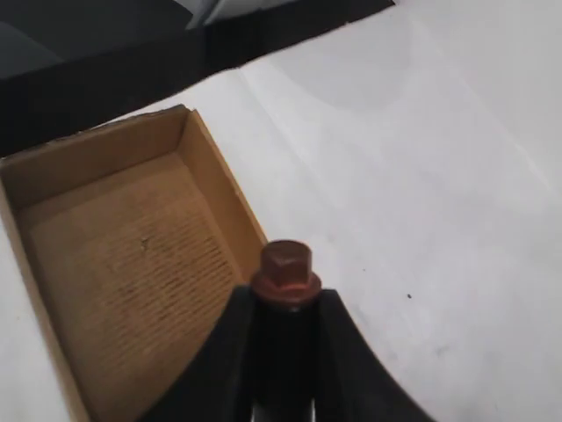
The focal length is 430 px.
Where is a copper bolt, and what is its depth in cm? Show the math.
Location: (285, 281)
Edges: (279, 304), (300, 243)
Size in the image = sqrt((300 - 279)^2 + (304 - 243)^2) = 65 px
True size: about 1.6 cm
Distance from the camera = focal length * true size / size in the image = 430 * 1.6 / 65 = 10.6 cm
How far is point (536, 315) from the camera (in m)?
0.379
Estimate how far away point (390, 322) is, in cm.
31.4
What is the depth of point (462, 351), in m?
0.327
